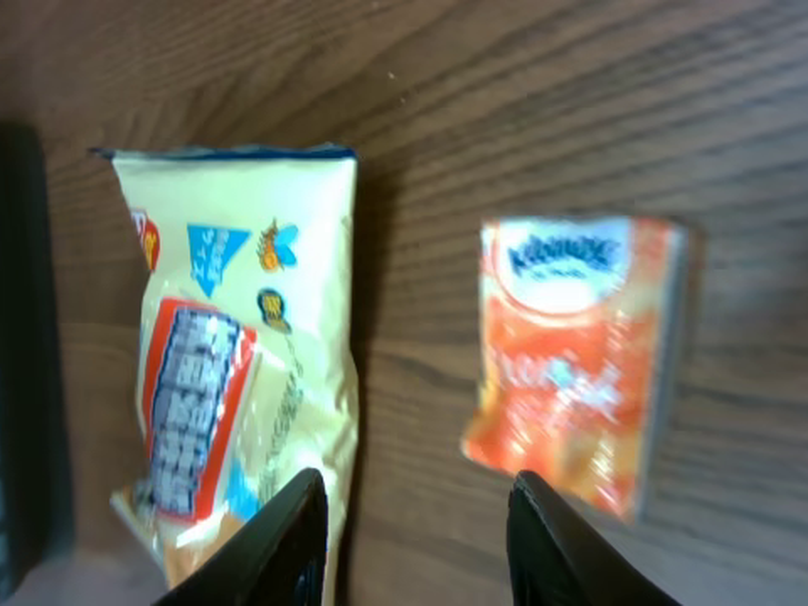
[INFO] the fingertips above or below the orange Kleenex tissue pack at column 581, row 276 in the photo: below
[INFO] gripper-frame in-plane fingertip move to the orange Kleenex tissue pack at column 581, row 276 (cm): right: 4.1, up: 2.1
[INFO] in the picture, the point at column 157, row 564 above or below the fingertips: below
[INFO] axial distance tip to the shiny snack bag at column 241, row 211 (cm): 11.7
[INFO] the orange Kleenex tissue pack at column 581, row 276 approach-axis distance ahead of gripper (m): 0.053
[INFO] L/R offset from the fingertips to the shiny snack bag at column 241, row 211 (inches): left: 2.4
